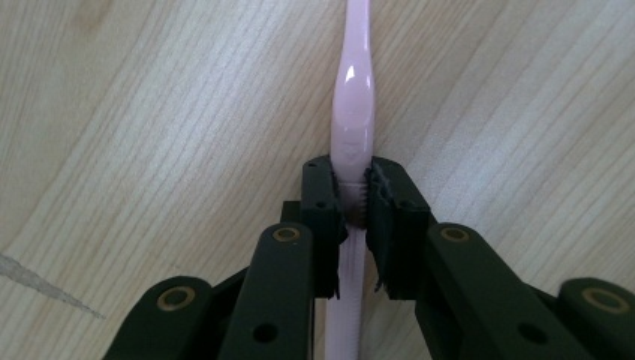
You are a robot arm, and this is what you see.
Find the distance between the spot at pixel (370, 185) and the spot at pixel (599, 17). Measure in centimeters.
8.3 cm
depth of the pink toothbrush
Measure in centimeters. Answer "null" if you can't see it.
Approximately 8.3 cm.
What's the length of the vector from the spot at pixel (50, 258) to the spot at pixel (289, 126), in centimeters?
Somewhere around 9.6 cm.
